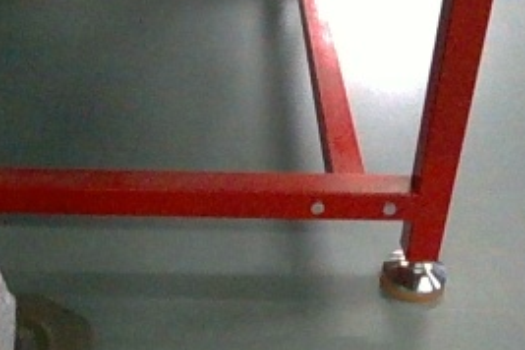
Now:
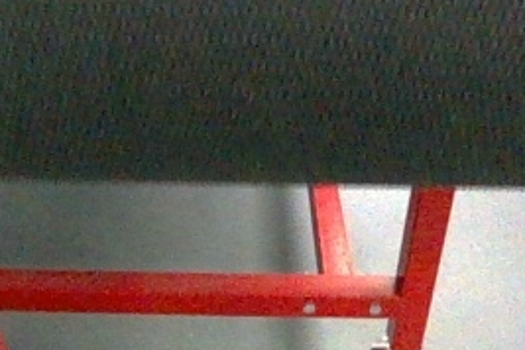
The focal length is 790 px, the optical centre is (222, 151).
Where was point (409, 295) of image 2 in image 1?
[426, 195]
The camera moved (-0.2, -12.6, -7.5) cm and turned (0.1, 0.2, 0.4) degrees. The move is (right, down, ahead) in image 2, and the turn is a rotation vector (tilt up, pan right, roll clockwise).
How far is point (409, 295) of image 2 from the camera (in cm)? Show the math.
In image 1: (426, 195)
Lens distortion: small
Without the rotation = (426, 195) rotated by (-0.1, -0.2, -0.4) degrees = (423, 195)
Shift in y = 195 − 295 = -100 px
Pixels from centre = 195 − 151 = 44 px
Depth = (focal length × move down − pixels from centre × move ahead) ÷ shift = (790 × (-12.6) − 44 × (-7.5)) ÷ (-100) = (-9954 − (-330)) ÷ (-100) = -9624 ÷ (-100) = 96.2 cm
